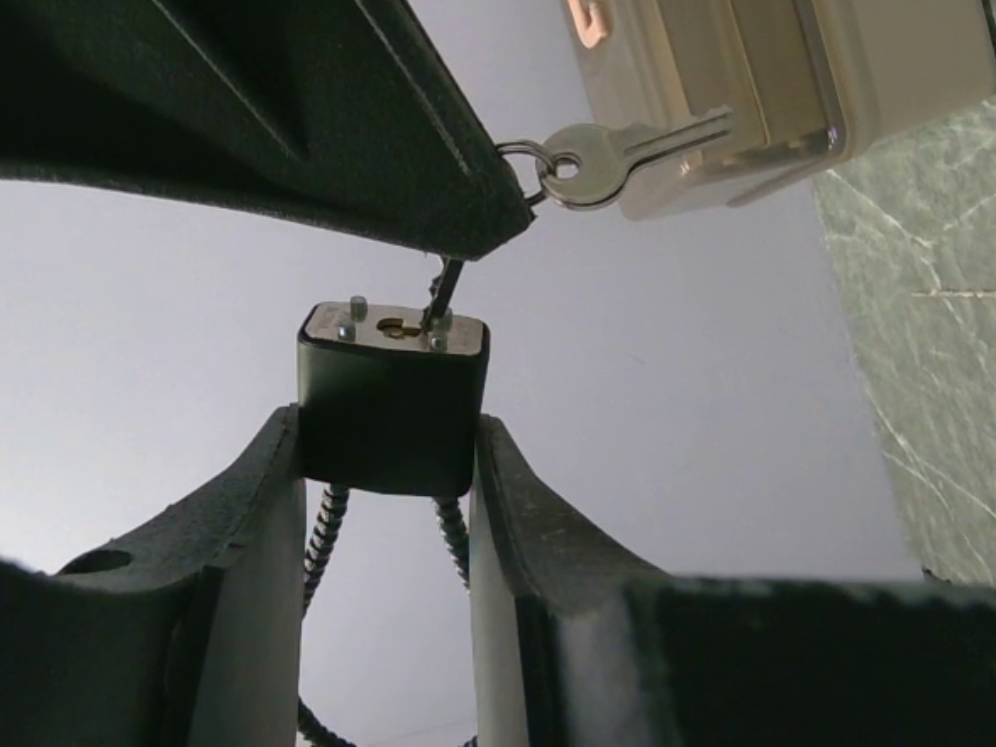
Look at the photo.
**To grasp the lock, what opening width is needed? I need it in centimetres. Format: JSON**
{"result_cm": 3.2}

**Estimate depth: the lock. I need it in centimetres. Format: JSON**
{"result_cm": 12.6}

**From this vantage point, how far off is the silver key? I need it in centimetres. Format: JSON**
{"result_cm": 12.1}

